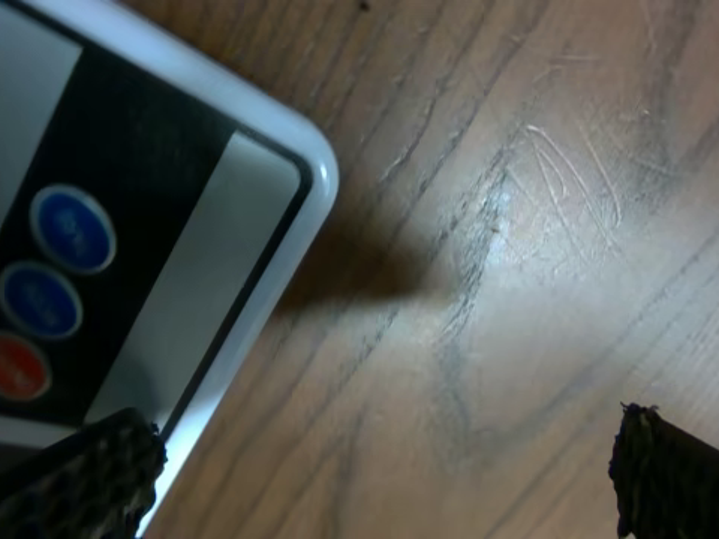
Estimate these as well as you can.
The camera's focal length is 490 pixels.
pixel <495, 74> distance from lens	107 millimetres.
pixel <270, 219> camera range	92 millimetres.
closest to lens, pixel <108, 391> or pixel <283, 512>	Pixel <108, 391>.
distant one of pixel <291, 366>, pixel <596, 488>	Pixel <596, 488>.
viewer distance to pixel <535, 81>	110 millimetres.
range pixel <108, 391> to pixel <495, 74>	104 millimetres.
pixel <596, 488> to pixel <283, 512> straight line	113 millimetres.
